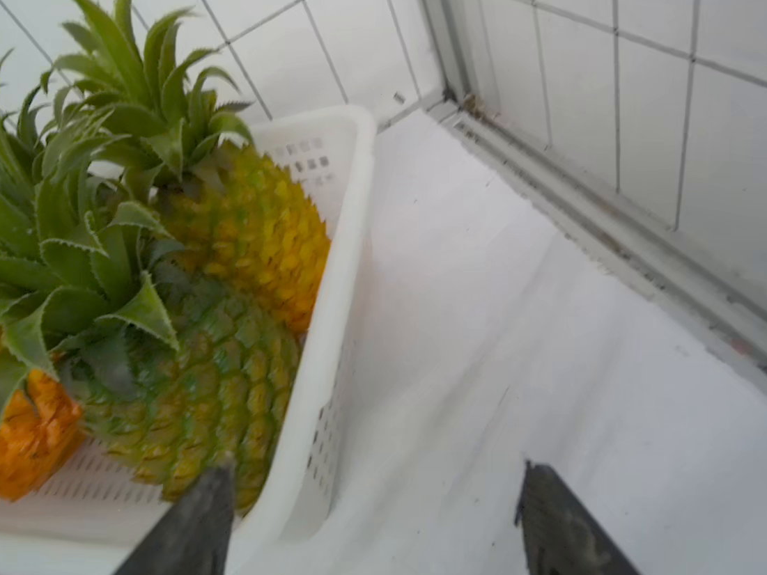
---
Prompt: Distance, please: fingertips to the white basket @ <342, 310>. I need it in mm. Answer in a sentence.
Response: The gap between the jaw tips and the white basket @ <342, 310> is about 127 millimeters.

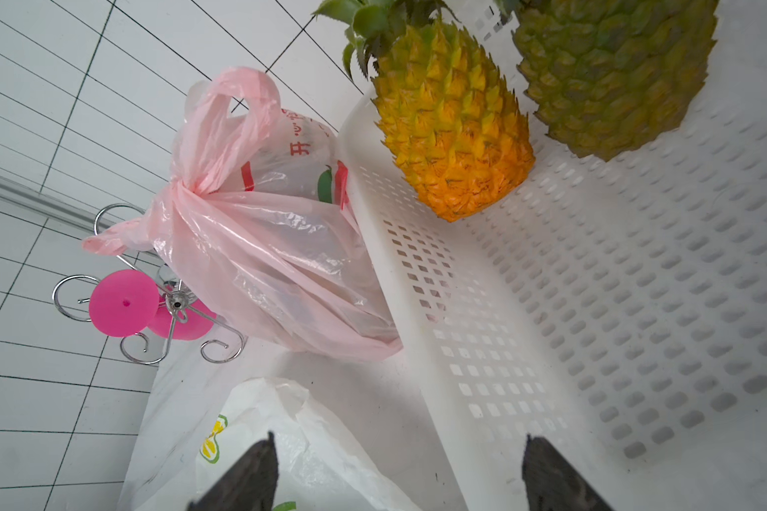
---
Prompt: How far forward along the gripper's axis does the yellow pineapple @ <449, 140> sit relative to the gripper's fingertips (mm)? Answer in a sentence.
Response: Counting only the direction the gripper points, the yellow pineapple @ <449, 140> is ahead of the jaw tips by 176 millimeters.

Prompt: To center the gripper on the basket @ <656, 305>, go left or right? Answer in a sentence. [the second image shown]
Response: The side of the gripper that the basket @ <656, 305> is on is the right.

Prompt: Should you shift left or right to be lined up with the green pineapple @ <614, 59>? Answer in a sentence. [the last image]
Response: To center on the green pineapple @ <614, 59>, the arm must translate right.

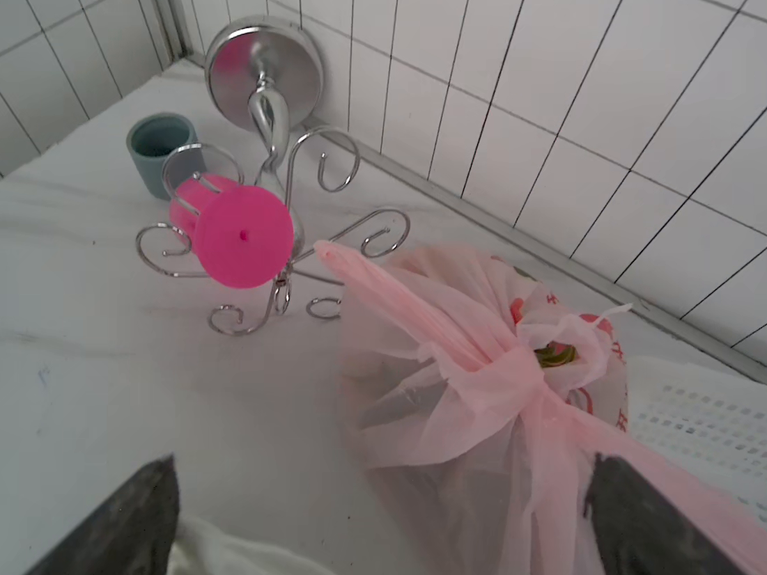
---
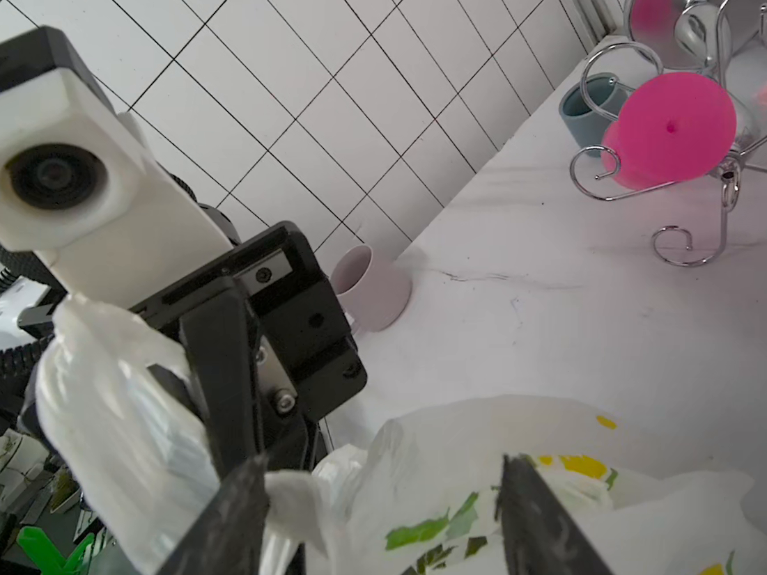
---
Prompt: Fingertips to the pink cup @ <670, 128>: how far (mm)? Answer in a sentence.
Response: From the end effector fingertips to the pink cup @ <670, 128> it is 358 millimeters.

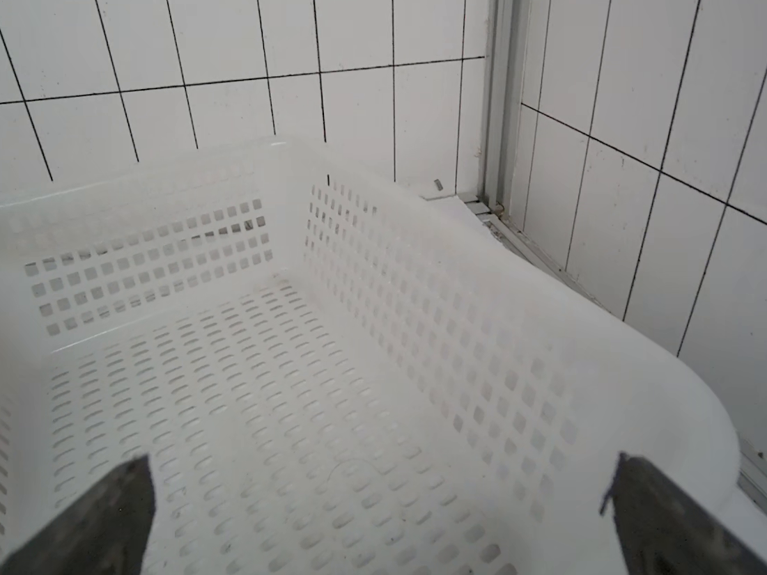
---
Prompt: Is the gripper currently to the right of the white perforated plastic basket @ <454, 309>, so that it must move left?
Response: no

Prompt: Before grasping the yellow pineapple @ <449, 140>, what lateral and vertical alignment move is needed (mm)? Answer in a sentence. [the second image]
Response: The planar move that aligns the end effector with the yellow pineapple @ <449, 140> is 33 millimeters to the right and 59 millimeters up.

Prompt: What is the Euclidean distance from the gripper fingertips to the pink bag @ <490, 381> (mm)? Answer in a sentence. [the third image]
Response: The straight-line distance between the gripper tips and the pink bag @ <490, 381> is 194 millimeters.

